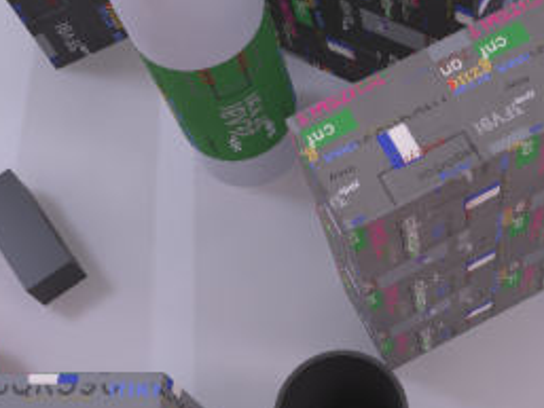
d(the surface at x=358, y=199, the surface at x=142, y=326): 28 cm
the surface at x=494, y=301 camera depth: 61 cm
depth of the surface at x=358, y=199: 43 cm
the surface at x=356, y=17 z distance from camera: 63 cm
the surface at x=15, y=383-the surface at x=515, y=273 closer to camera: the surface at x=15, y=383
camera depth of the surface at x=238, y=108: 61 cm
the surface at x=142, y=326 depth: 68 cm
